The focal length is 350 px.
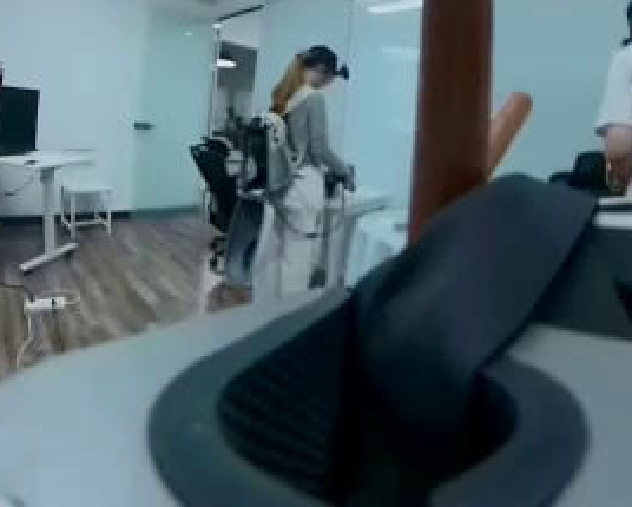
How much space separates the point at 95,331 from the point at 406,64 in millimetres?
2589

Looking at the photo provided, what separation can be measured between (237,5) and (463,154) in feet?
13.846

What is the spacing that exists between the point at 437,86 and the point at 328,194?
1818 mm

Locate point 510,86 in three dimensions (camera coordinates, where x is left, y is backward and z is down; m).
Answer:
(-1.169, -1.758, -0.928)

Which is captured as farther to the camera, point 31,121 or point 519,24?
point 31,121

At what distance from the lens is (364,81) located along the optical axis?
241.4cm

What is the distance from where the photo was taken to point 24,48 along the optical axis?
95.65 inches

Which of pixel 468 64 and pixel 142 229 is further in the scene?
pixel 142 229

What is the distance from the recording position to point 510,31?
1651 mm

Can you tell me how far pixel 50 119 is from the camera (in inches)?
112.28

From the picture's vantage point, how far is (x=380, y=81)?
2322 mm

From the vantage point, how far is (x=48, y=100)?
2.768 m

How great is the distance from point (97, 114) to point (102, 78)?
363 millimetres

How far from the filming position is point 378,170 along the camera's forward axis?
98.82 inches

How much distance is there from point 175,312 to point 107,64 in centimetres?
259.1

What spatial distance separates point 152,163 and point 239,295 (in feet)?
6.849

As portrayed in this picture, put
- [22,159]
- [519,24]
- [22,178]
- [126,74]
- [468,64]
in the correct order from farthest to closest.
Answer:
[126,74]
[22,178]
[22,159]
[519,24]
[468,64]

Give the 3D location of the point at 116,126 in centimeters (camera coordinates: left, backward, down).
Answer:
(210.2, -330.9, -118.1)

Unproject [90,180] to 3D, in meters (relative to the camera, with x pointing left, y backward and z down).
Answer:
(2.307, -3.337, -0.601)

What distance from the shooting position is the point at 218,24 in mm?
3595

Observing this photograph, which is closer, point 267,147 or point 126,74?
point 267,147

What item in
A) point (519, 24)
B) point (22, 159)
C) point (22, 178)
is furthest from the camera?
point (22, 178)

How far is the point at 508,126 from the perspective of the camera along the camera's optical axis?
16.5 centimetres
